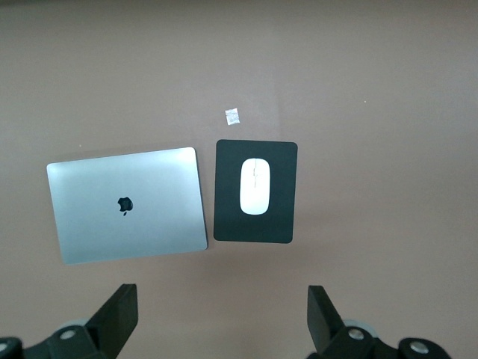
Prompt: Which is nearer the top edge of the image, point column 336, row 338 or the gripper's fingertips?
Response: The gripper's fingertips.

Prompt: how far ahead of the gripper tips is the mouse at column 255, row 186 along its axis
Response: Approx. 16.9 inches.

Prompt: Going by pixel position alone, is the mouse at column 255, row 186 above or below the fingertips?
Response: Above.

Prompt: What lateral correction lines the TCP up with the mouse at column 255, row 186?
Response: 1.5 inches right.

